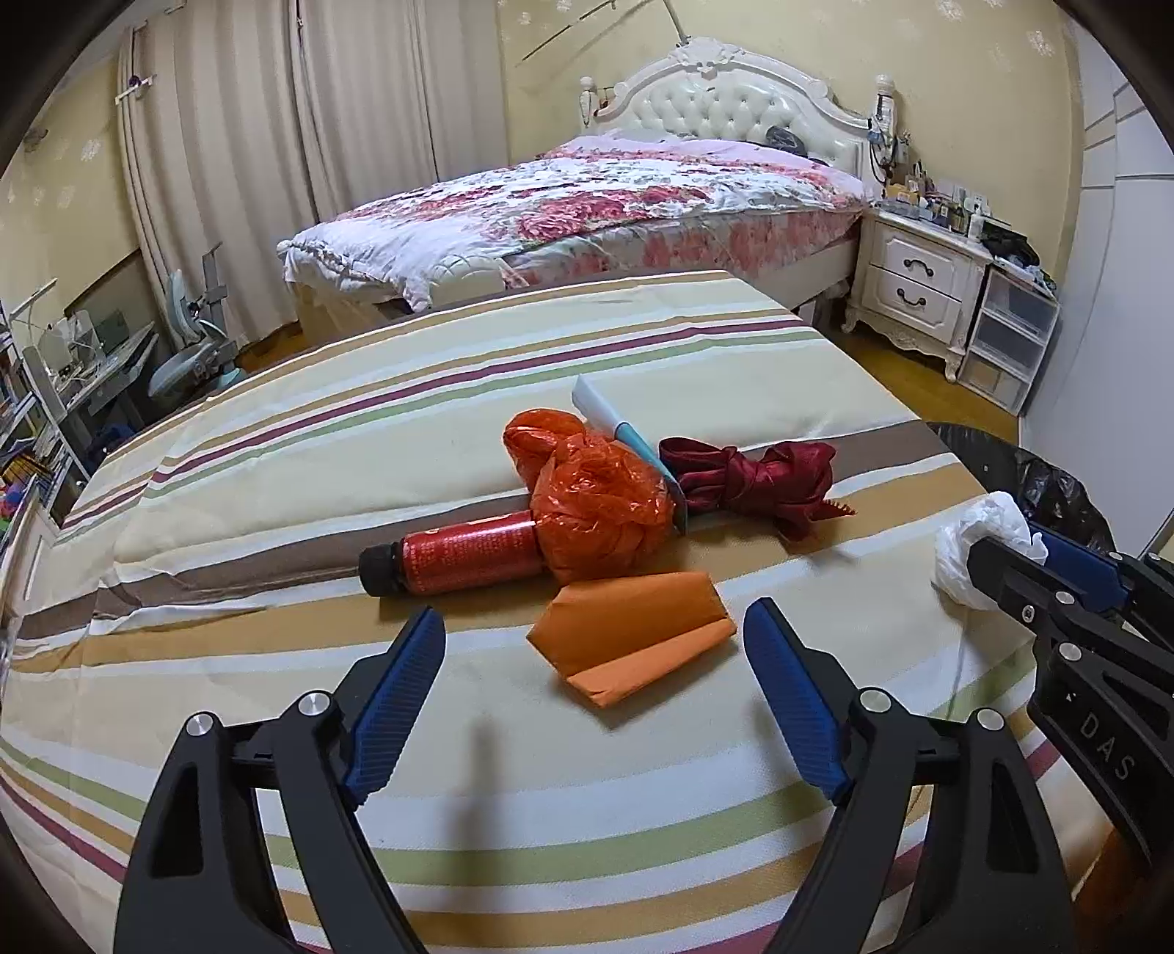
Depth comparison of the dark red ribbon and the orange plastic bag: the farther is the dark red ribbon.
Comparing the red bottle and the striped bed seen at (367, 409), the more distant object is the striped bed.
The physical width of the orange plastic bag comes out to 0.041 m.
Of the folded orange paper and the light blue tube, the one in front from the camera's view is the folded orange paper.
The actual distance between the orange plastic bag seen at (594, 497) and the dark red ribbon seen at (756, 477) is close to 0.069 m.
